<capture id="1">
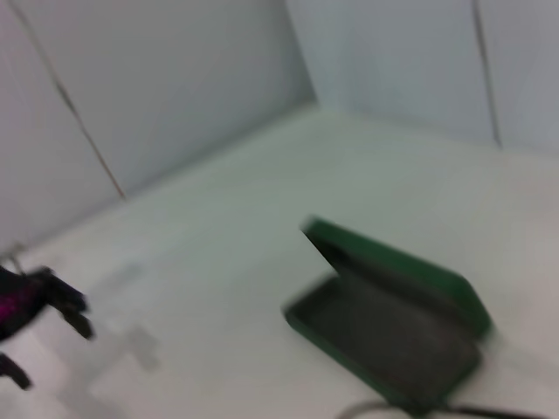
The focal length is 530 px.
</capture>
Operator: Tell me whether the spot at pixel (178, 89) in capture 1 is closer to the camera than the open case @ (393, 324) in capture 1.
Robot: no
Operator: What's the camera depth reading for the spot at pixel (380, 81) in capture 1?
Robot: 70.7 cm
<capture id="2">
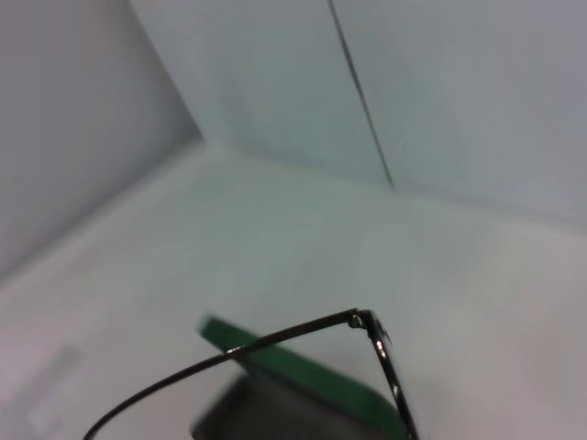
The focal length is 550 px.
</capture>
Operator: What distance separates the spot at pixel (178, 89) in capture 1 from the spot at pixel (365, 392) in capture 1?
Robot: 57.5 cm
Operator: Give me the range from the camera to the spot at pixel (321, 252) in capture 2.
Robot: 56.8 cm
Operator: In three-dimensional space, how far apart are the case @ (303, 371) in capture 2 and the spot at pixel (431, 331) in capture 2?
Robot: 13.5 cm
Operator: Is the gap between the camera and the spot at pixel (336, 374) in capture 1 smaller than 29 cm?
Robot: no
